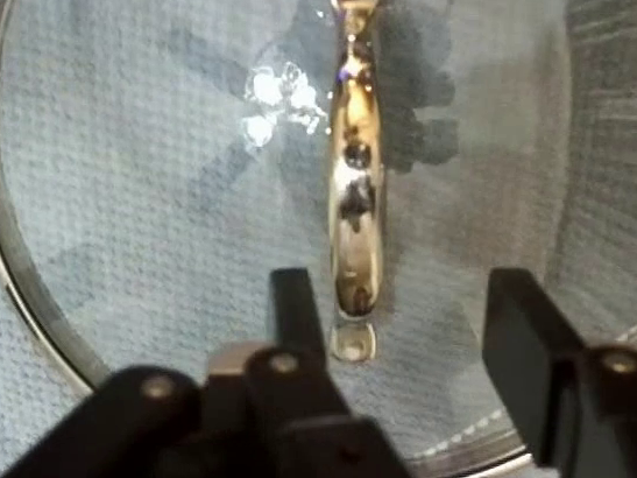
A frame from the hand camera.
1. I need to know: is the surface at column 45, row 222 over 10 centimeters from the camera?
yes
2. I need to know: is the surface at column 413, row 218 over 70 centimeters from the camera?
no
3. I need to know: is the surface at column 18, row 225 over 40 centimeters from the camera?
no
